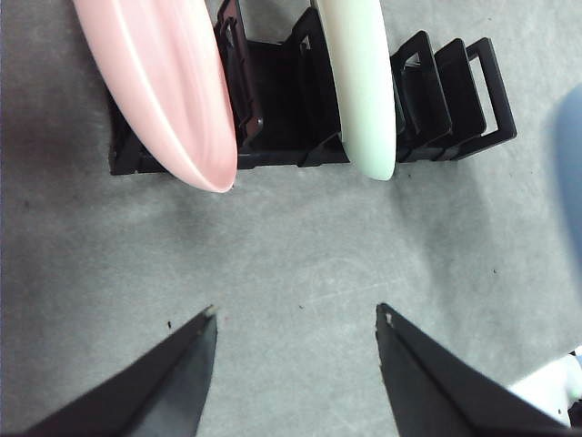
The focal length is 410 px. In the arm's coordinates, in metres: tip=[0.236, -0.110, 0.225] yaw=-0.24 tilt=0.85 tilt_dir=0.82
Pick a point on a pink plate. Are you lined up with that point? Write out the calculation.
Pink plate: pixel (168, 35)
Spot straight below the gripper: (159, 352)
Offset right in the image: about -0.031 m (measured in the arm's xy plane; from this camera angle, the point appears right of the landing spot)
Offset up in the image: about 0.200 m
Image right, in the arm's axes = (cos(yaw), sin(yaw)) = (cos(-0.24), sin(-0.24)) = (0.971, -0.238)
Image up, in the arm's axes = (-sin(yaw), cos(yaw)) = (0.238, 0.971)
Move = offset right * image right + offset up * image up = -0.031 * (0.971, -0.238) + 0.200 * (0.238, 0.971) = (0.017, 0.202) m
Target = tip + move = (0.236, -0.110) + (0.017, 0.202) = (0.253, 0.092) m
Distance to move = sqrt(0.017^2 + 0.202^2) = 0.203 m
Lined up (within 0.02 m)? 0.203 >= 0.02, so no
